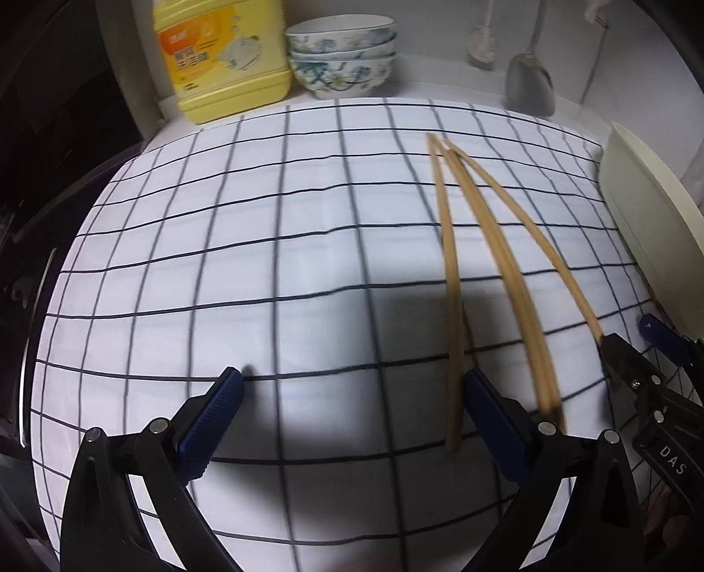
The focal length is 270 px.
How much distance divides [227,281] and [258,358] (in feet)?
0.159

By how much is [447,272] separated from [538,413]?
90 millimetres

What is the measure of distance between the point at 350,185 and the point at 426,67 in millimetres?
292

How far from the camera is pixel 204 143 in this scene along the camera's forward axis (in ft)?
0.645

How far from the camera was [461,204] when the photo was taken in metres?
0.163

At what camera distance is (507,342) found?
0.393 ft

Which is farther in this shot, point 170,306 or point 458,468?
point 170,306

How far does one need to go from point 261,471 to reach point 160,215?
0.617ft

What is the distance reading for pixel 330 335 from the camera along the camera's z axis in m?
0.122

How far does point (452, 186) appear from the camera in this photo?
17.1 centimetres

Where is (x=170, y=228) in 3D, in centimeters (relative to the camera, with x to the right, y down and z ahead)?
(-13.0, -4.7, 15.7)

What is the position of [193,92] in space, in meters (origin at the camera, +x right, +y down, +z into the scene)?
(-0.175, -0.223, 0.196)

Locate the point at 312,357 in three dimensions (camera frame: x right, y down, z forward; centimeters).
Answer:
(-1.8, 2.8, 11.7)

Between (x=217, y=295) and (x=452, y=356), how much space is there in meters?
0.123

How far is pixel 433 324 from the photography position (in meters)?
0.124

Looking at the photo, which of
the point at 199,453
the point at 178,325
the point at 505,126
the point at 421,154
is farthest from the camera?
the point at 505,126

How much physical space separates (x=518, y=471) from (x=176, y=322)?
0.539ft

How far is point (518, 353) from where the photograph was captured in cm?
11.7

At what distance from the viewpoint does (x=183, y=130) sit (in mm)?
243

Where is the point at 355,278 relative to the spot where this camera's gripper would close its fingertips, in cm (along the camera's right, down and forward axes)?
(0.2, -4.3, 0.5)

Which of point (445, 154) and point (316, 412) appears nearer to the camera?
point (316, 412)

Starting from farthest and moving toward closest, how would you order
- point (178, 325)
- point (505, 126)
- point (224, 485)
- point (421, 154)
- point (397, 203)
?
point (505, 126) > point (421, 154) > point (397, 203) > point (178, 325) > point (224, 485)

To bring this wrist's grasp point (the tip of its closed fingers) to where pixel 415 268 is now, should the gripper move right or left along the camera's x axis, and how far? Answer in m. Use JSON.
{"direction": "right", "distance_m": 0.034}

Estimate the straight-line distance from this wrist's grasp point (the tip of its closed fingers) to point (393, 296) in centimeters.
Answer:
3.9

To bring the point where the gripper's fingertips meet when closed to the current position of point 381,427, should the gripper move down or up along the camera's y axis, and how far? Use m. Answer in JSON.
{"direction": "down", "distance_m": 0.020}

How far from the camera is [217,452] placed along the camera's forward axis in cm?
9.4

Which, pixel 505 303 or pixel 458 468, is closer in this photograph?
pixel 458 468
